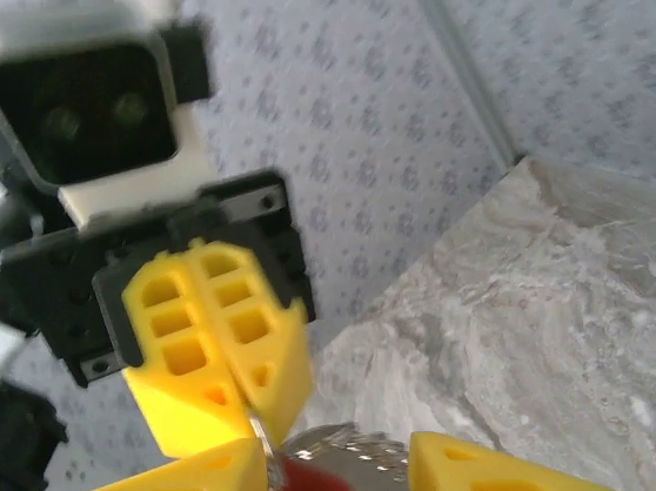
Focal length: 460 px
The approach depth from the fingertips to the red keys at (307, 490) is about 0.6 inches.
